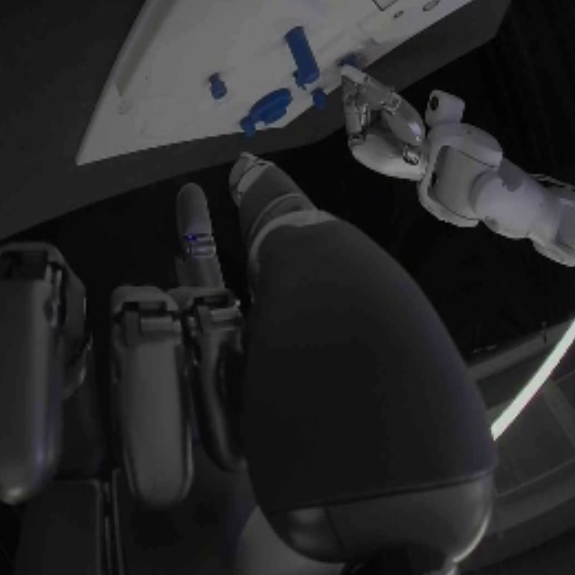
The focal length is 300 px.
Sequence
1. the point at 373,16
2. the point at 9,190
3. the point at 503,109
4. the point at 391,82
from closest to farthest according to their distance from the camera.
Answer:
the point at 9,190 < the point at 373,16 < the point at 391,82 < the point at 503,109

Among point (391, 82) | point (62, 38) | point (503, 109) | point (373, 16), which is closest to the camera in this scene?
point (62, 38)

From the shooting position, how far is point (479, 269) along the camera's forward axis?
1102 mm

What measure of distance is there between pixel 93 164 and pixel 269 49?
216 millimetres

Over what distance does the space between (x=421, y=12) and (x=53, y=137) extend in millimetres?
406

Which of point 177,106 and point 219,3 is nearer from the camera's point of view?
point 219,3

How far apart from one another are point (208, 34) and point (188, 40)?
0.014m

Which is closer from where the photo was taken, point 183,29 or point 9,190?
point 183,29

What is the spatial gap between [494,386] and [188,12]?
116.89 inches

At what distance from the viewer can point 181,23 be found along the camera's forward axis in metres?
0.139

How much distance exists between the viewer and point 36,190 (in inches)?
9.34

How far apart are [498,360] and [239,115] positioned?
279.5 centimetres

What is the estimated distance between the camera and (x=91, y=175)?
0.954 ft

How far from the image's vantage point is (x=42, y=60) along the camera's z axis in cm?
11.8

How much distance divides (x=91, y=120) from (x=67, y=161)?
2.52 inches

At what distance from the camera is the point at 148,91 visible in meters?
0.185

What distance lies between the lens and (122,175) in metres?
0.344

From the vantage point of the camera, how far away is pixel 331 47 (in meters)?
0.291

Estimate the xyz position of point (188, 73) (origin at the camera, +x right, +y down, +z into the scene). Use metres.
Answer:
(-0.075, -0.131, 0.193)

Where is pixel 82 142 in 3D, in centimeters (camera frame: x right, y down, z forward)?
(-19.2, -10.7, 22.1)

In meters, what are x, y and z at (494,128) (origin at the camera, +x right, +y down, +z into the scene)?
(0.902, -0.522, 1.025)

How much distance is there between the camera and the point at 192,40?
0.161 meters
